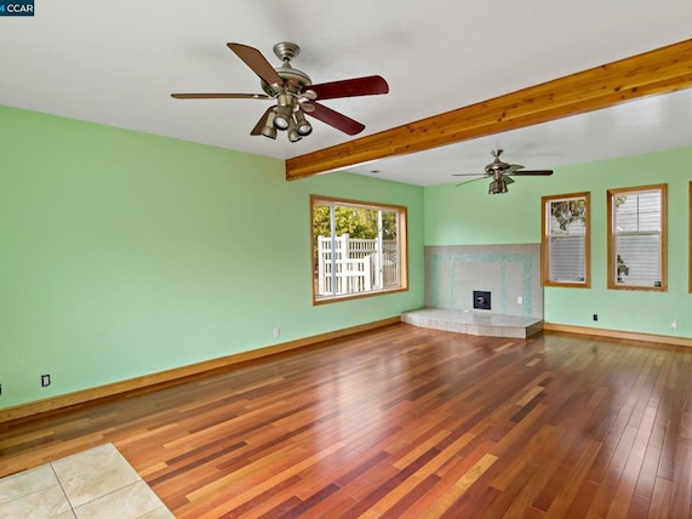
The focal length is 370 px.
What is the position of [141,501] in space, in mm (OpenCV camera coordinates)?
(-1156, 1367, 2149)

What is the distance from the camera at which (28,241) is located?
3.39 m

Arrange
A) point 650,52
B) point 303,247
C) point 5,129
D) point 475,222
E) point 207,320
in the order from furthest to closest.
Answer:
point 475,222 → point 303,247 → point 207,320 → point 5,129 → point 650,52

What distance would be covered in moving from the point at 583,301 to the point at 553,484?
4464 millimetres

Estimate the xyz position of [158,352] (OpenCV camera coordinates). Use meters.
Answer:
(-2.05, 1.01, 4.15)

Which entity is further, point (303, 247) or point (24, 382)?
point (303, 247)

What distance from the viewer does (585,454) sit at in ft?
8.01

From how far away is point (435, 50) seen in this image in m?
2.44

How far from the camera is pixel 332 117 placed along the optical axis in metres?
2.62

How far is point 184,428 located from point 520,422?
268 cm

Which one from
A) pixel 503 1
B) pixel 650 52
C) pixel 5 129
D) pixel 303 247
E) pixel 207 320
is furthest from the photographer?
pixel 303 247

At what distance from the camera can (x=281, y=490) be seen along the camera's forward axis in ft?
7.25

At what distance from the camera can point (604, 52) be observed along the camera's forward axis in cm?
244

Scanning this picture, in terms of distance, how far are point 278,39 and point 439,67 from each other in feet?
3.73

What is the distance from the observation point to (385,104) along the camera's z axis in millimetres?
3301

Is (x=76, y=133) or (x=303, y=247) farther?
(x=303, y=247)

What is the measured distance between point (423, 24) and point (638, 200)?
16.4 ft

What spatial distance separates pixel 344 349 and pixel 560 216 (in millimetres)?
4131

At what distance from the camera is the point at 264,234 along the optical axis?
200 inches

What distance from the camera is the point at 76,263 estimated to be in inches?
143

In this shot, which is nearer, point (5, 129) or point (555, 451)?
point (555, 451)

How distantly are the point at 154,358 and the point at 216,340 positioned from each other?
70cm

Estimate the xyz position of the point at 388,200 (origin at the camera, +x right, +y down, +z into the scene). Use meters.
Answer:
(0.79, -1.10, 6.93)
